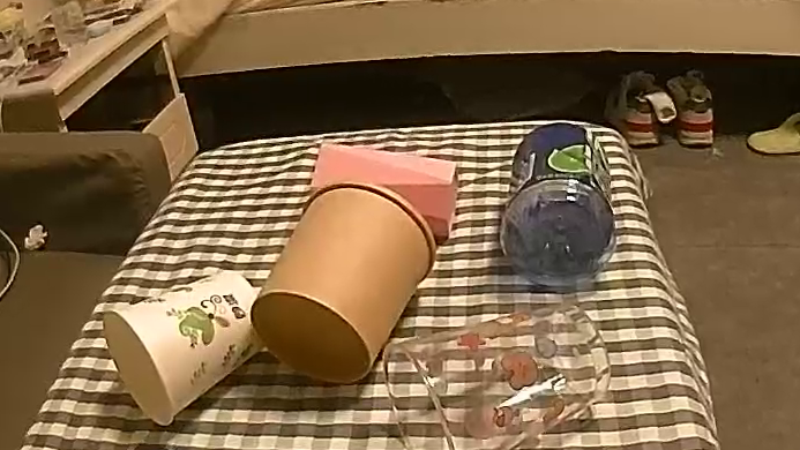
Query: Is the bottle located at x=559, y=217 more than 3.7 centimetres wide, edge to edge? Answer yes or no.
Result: yes
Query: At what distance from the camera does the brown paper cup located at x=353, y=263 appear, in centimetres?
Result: 37.3
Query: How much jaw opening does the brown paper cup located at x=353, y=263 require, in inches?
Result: 2.9
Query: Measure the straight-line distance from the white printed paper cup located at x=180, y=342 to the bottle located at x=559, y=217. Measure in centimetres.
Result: 23.0
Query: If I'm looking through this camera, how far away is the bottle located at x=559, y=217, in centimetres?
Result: 43.0
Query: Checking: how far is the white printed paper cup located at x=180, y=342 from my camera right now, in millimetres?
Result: 346
